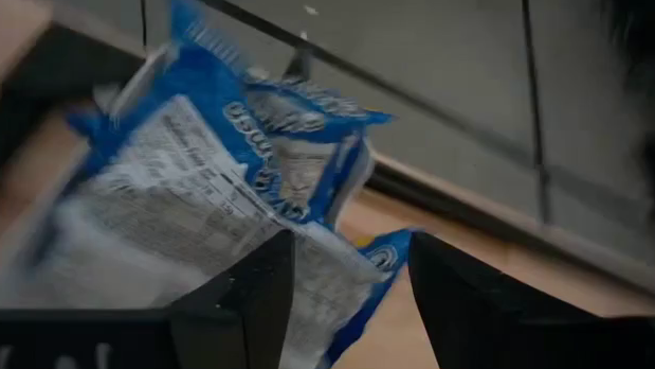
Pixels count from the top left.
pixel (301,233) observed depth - 6.6in
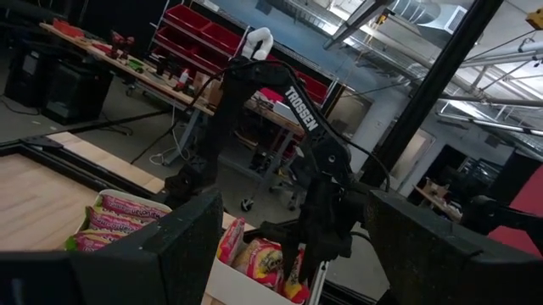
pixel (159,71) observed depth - 118.4in
